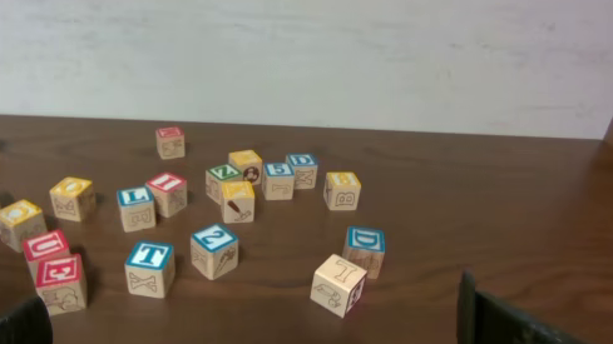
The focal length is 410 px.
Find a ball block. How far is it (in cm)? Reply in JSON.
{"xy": [149, 263], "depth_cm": 30.6}
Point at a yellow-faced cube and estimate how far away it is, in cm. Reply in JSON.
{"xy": [19, 219], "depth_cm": 34.5}
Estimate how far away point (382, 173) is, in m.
0.512
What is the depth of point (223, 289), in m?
0.331
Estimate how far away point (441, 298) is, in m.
0.335
